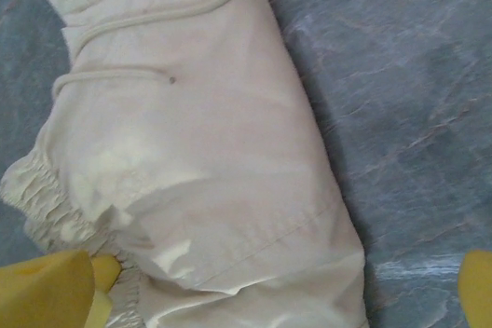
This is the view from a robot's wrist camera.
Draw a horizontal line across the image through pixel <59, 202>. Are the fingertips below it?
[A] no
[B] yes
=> [B] yes
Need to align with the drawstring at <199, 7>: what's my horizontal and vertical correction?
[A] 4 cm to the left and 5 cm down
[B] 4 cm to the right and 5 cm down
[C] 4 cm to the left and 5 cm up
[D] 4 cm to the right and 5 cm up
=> [C] 4 cm to the left and 5 cm up
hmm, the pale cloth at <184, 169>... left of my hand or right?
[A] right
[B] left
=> [B] left
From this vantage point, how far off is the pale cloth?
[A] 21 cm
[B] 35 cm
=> [A] 21 cm
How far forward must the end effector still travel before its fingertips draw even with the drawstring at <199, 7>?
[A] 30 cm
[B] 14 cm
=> [B] 14 cm
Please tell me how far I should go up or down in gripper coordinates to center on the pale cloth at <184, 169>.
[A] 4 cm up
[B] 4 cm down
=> [B] 4 cm down
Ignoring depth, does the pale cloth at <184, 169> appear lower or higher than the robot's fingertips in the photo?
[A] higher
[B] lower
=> [A] higher
